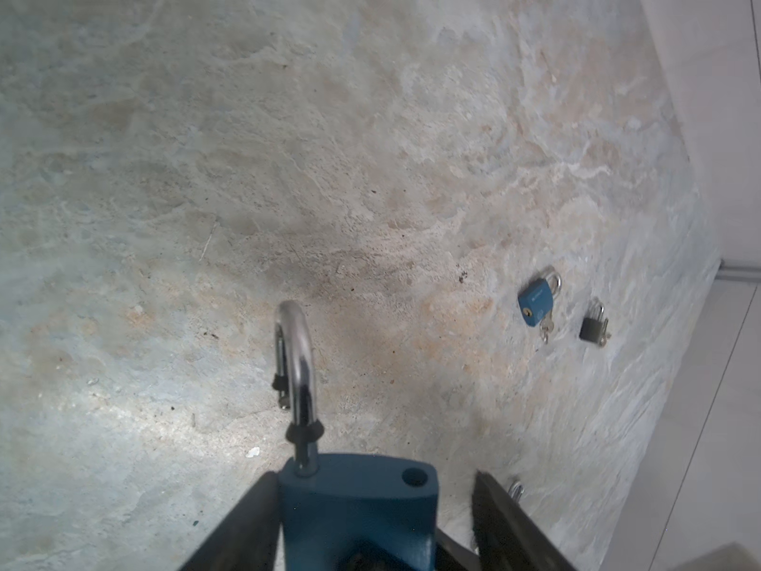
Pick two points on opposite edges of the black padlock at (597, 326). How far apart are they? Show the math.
True span ≈ 4.9 cm
Edges: (591, 342), (604, 309)
Span in pixels = sqrt((604 - 591)^2 + (342 - 309)^2) = 35 px
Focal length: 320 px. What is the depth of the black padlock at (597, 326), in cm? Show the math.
Depth = focal length * true span / span in pixels = 320 * 4.9 / 35 = 44.8 cm
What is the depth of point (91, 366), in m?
0.172
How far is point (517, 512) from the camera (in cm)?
7.4
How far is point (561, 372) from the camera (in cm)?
40.8
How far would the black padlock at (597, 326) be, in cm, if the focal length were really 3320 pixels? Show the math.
Depth = focal length * true span / span in pixels = 3320 * 4.9 / 35 = 464.8 cm
